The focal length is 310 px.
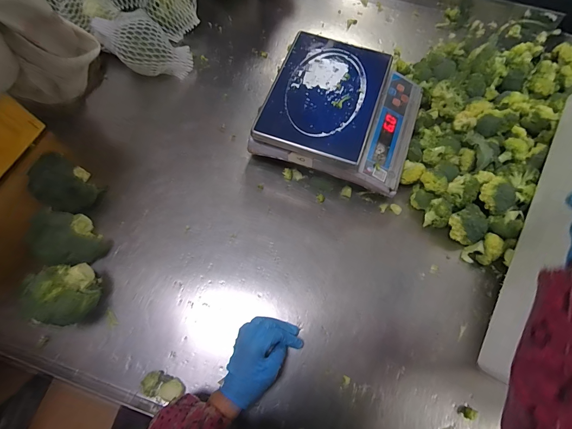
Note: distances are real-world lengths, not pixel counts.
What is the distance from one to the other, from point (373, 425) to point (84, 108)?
83.1cm

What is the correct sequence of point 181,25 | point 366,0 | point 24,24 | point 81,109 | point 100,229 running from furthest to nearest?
point 366,0, point 181,25, point 81,109, point 100,229, point 24,24

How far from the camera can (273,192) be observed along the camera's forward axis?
0.64 metres

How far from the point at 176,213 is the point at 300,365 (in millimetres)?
370

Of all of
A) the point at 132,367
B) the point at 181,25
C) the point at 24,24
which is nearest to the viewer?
the point at 24,24

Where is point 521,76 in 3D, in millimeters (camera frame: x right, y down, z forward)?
(526, -308, 683)

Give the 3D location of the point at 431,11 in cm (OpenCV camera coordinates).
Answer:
(39.4, -55.1, 83.2)

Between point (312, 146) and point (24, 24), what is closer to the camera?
point (24, 24)

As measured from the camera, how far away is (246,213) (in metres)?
0.62

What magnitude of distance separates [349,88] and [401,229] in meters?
0.30

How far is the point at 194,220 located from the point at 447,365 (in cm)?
53.1

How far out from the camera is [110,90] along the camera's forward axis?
2.336 feet

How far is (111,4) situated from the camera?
679 millimetres

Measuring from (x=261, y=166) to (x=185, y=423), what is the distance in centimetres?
45.9

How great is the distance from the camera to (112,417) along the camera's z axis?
0.63 m

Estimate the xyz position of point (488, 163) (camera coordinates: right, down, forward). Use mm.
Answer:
(408, -102, 617)

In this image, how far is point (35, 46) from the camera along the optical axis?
1.385 feet

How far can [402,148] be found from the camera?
0.62 m

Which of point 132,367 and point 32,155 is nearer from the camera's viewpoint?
point 132,367

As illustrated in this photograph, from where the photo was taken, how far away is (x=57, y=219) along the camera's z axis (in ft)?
1.61

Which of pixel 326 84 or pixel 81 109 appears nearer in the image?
pixel 326 84

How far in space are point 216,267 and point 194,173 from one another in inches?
8.37

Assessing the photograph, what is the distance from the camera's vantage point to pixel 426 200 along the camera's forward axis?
608 millimetres
